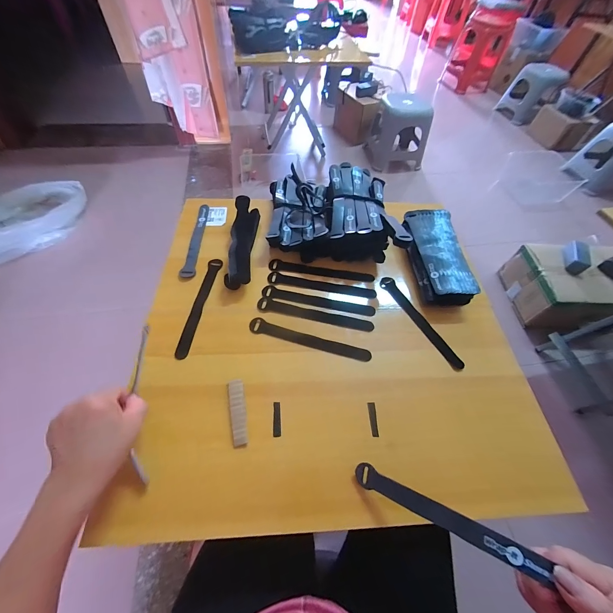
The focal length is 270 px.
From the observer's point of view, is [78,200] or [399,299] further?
[78,200]

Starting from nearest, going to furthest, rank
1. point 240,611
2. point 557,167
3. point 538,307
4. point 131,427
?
point 131,427 → point 240,611 → point 538,307 → point 557,167

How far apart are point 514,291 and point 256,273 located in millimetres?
1103

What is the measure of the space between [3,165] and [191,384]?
1.685 meters

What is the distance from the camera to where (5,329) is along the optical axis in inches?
37.41

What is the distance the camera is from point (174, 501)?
0.320 meters

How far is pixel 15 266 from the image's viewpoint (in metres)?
1.076

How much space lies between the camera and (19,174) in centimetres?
129.4

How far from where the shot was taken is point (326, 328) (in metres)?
0.446

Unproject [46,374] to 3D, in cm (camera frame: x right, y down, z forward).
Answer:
(-96.0, 25.3, 100.6)

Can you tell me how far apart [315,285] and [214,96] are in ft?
5.099

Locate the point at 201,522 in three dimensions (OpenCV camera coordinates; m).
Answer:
(-0.121, 0.248, 0.313)

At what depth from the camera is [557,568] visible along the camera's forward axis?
0.235 m

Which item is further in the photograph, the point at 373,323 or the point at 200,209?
the point at 200,209

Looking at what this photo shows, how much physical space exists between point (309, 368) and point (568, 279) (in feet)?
3.515

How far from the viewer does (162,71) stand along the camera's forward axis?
4.229 feet

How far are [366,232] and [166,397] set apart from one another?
0.403 meters

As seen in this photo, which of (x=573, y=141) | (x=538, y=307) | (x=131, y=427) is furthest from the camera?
(x=573, y=141)

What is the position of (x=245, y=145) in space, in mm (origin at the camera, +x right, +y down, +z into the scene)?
(-361, -958, 1623)

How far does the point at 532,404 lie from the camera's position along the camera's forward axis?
0.397 m

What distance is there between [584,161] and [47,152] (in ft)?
9.563

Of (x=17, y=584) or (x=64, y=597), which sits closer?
(x=17, y=584)

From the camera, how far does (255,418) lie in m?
0.380
